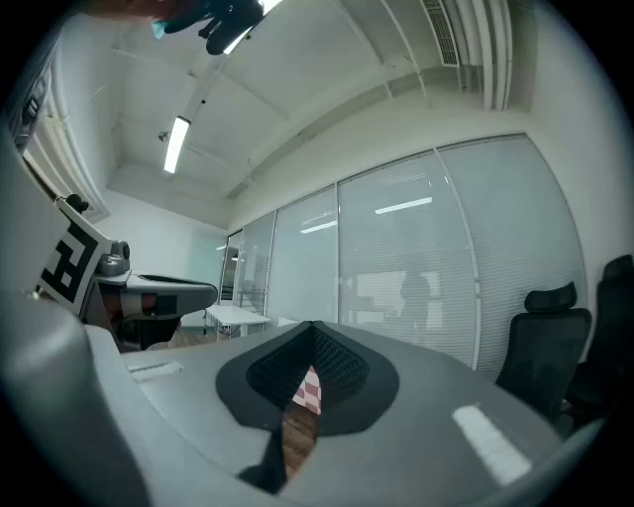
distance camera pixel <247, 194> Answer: Approximately 3.12 meters
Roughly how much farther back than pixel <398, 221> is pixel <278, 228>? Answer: Approximately 0.94 meters
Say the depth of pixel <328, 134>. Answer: Approximately 1.87 meters
